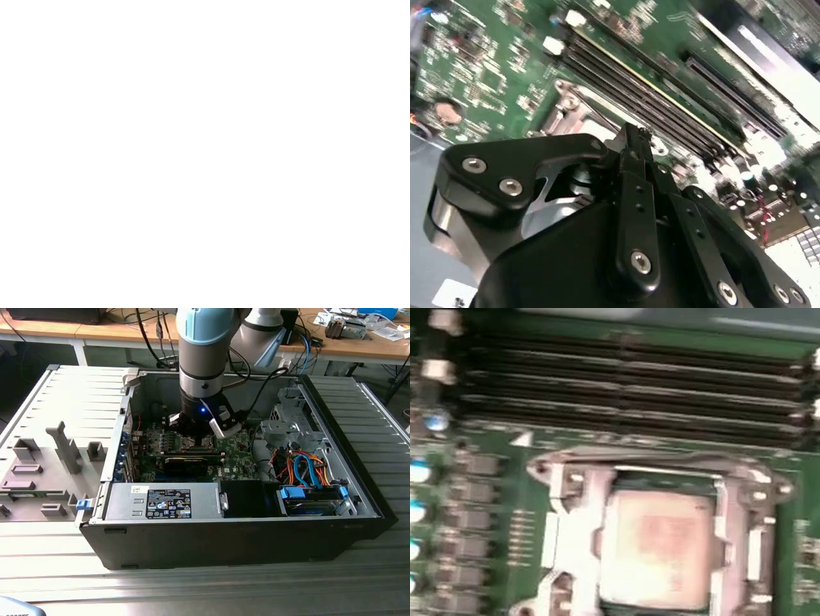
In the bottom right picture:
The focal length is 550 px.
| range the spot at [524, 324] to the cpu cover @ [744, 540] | 4.8 inches |
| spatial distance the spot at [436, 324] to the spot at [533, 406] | 1.8 inches |
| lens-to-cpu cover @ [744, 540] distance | 7.9 inches |
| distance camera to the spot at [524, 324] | 8.8 inches |
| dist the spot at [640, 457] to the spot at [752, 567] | 2.3 inches |
